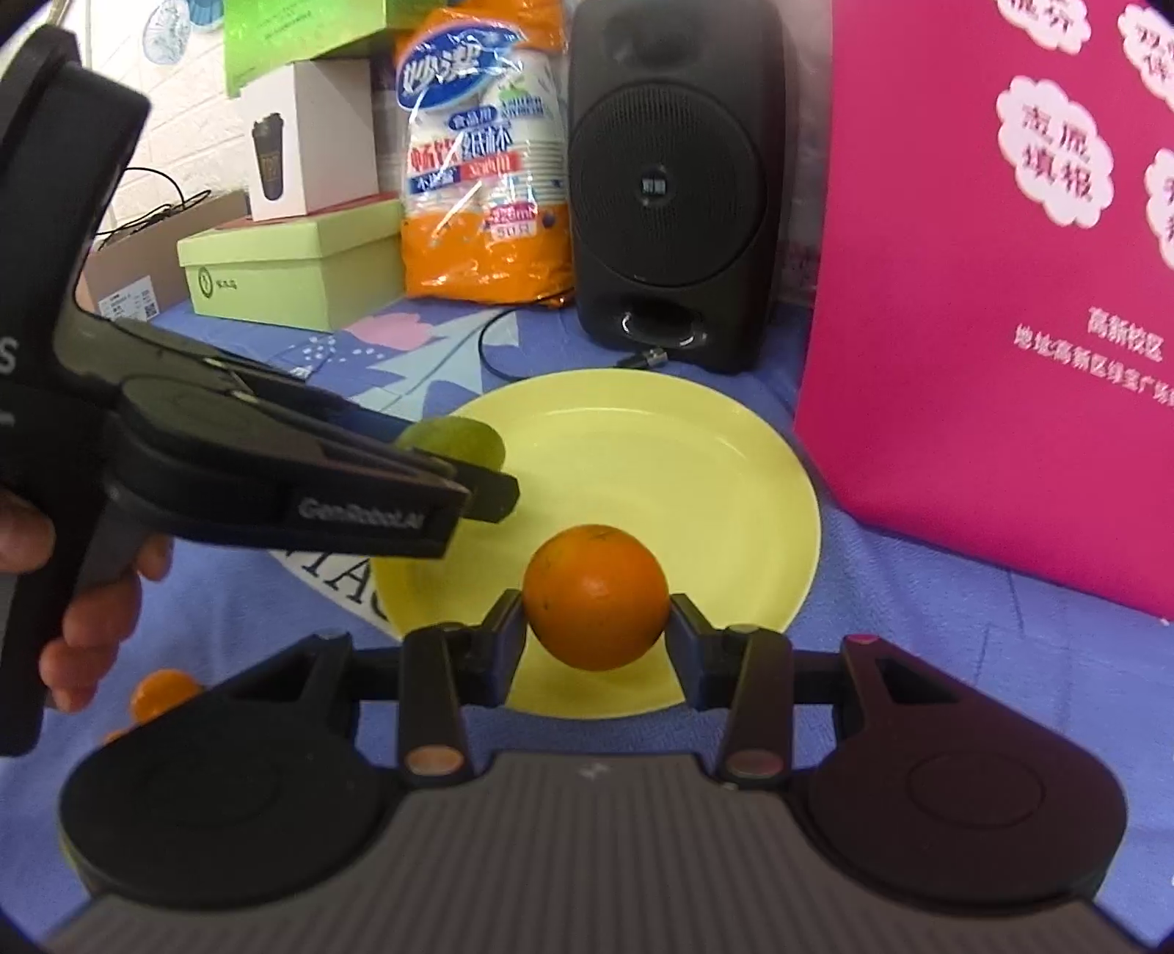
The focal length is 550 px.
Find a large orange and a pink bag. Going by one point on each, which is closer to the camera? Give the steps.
Large orange: at (593, 584), depth ≈ 12.6 cm
Pink bag: at (988, 392), depth ≈ 17.7 cm
Comparison: 12.6 < 17.7
Closer: large orange
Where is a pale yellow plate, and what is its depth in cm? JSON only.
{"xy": [662, 459], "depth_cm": 26.3}
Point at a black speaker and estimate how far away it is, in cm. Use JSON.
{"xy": [679, 91], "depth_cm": 23.1}
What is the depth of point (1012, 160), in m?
0.148
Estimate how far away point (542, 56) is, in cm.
32.2
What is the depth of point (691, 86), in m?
0.228
